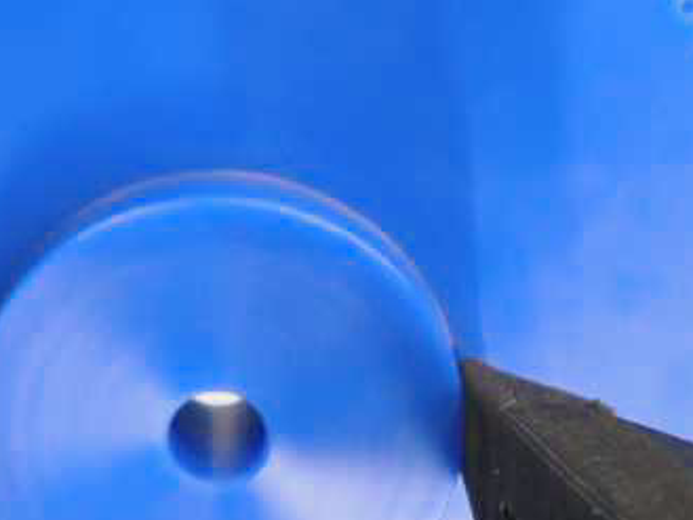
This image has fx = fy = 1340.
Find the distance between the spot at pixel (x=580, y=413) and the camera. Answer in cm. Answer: 13.5 centimeters, roughly.
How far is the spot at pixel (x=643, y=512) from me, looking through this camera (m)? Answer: That's 0.106 meters.
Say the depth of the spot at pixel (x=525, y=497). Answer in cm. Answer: About 13.1 centimeters.
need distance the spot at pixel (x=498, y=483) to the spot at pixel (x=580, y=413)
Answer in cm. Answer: 1.2 centimeters
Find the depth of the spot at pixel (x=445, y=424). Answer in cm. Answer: 16.3 centimeters or so.
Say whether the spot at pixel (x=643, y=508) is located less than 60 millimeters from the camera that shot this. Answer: Nope.
